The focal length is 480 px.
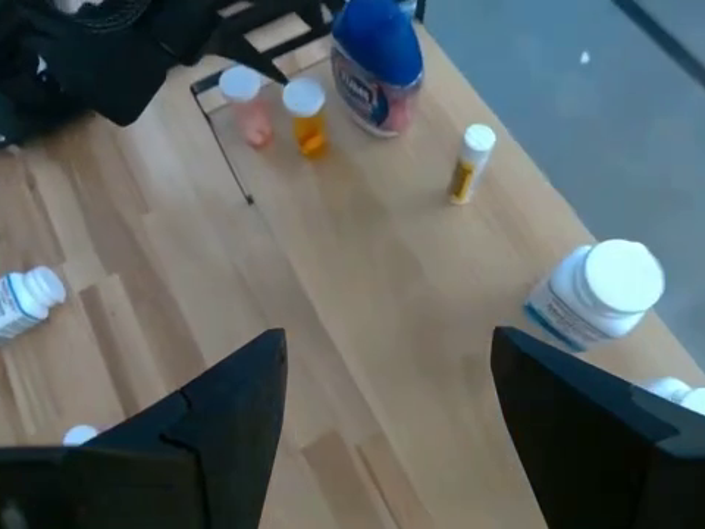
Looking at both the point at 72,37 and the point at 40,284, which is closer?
the point at 72,37

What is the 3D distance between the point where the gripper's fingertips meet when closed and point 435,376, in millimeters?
209

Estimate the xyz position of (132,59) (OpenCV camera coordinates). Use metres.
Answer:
(-0.113, -0.105, 0.241)

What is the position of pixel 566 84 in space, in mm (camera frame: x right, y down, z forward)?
(714, -603, 1582)

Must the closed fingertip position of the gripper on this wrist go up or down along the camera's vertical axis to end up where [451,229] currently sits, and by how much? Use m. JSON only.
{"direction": "up", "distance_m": 0.043}

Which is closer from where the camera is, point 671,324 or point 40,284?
point 40,284

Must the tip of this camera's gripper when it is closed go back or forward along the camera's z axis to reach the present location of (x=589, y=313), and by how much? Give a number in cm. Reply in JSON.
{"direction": "forward", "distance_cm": 13.9}

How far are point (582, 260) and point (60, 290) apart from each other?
1.567ft

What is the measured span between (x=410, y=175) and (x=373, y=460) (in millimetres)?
257

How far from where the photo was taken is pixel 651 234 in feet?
4.558

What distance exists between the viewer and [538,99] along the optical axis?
156.6 cm

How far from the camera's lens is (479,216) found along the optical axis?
1.117ft

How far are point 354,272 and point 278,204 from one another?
0.077 m

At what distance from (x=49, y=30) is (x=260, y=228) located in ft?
0.957

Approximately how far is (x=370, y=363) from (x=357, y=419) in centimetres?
15.5

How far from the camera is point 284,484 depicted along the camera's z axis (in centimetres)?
42.4

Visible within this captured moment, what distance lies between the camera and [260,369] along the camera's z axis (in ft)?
0.273

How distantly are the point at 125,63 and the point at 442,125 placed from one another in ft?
0.740

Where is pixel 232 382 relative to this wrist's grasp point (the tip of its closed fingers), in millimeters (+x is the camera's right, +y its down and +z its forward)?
(-30, 1, -33)

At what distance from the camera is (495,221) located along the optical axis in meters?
0.339

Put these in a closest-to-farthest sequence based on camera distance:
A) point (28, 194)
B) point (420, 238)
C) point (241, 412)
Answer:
point (241, 412) < point (420, 238) < point (28, 194)

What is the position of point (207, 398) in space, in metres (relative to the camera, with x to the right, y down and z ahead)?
(-0.022, 0.020, 0.071)

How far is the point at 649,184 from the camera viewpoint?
56.88 inches

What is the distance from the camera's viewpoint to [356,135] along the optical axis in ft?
1.209

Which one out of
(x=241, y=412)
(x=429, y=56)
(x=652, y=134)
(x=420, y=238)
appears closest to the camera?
(x=241, y=412)

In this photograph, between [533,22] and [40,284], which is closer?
[40,284]

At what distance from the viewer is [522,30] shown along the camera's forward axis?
166.9cm
